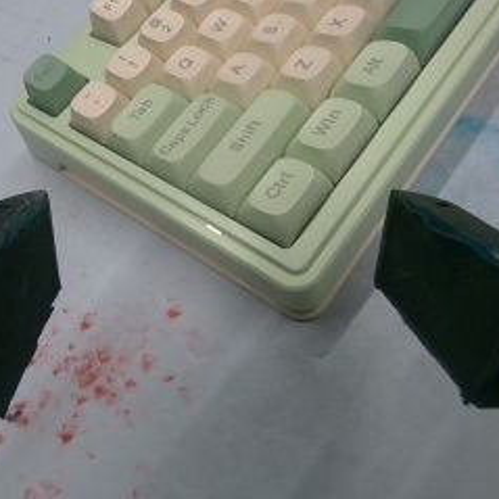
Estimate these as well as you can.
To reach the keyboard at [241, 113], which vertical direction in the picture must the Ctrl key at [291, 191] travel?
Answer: Up.
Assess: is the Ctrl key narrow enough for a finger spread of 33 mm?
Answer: Yes.
